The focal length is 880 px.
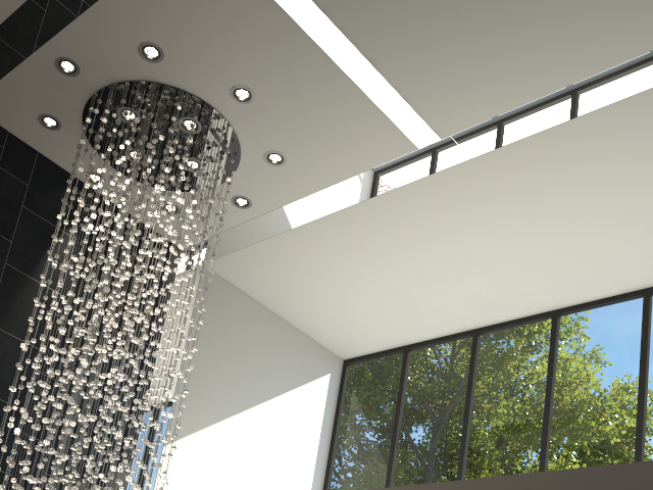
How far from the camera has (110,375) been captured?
6.52 m

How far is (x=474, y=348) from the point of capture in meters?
9.28

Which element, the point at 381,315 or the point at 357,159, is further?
the point at 381,315

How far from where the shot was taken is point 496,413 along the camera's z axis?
8690 millimetres

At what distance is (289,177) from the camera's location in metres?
7.76

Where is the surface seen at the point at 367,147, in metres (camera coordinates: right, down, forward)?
(0.31, -0.71, 7.33)

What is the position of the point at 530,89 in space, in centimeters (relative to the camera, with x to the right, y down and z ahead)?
(137, -99, 662)

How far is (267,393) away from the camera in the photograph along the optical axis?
932 centimetres

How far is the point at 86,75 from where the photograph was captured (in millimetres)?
7078

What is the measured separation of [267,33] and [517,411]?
4237 millimetres

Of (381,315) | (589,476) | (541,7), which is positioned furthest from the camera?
(381,315)

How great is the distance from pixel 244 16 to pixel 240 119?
0.99 meters

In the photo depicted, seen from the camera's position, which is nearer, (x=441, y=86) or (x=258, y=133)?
(x=441, y=86)

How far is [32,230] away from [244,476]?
3150mm

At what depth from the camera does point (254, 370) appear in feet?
30.4

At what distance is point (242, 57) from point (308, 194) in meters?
1.53

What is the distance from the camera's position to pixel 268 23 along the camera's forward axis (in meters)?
6.45

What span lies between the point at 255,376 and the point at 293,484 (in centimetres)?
124

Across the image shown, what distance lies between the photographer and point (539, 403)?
27.7 feet

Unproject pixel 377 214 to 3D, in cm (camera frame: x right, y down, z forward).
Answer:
(43, -23, 802)

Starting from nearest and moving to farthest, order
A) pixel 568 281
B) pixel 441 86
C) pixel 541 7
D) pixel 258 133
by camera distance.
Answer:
1. pixel 541 7
2. pixel 441 86
3. pixel 258 133
4. pixel 568 281

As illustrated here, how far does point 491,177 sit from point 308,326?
318cm

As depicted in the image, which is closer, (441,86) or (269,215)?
(441,86)
